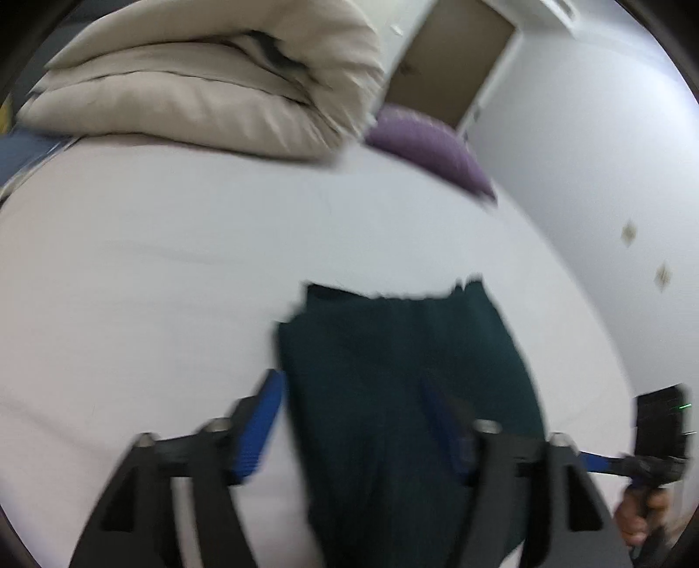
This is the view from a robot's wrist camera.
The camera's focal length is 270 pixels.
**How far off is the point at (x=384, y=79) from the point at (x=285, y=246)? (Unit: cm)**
Around 31.2 cm.

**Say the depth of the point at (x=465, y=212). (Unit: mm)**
572 mm, roughly.

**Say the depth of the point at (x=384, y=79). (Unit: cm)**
Roughly 30.6 cm from the viewpoint.

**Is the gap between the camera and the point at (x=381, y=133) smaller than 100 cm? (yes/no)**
Yes

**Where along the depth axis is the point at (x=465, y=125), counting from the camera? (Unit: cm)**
Estimated at 215.4 cm.

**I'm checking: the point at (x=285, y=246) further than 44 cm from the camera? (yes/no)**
No

